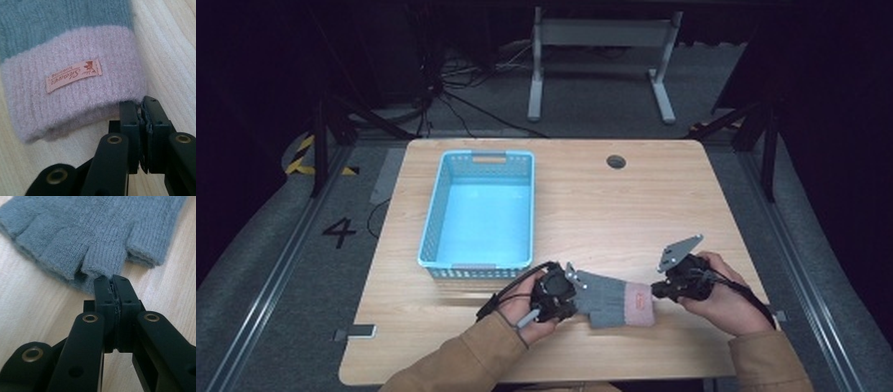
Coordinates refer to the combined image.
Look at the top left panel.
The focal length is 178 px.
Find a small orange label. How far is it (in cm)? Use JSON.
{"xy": [74, 75], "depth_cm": 9.4}
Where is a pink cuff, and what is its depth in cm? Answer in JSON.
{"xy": [72, 98], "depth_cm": 9.1}
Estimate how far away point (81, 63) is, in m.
0.096
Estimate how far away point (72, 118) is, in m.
0.092
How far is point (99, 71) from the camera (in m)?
0.095
